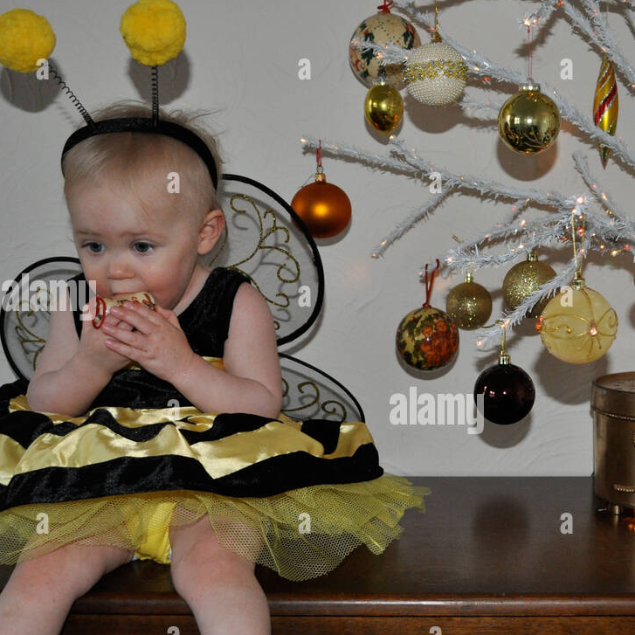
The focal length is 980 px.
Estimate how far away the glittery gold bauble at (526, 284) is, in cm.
132.4
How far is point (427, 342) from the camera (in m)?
1.310
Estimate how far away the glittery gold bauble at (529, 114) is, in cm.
121.0
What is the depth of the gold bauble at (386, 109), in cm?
132.8
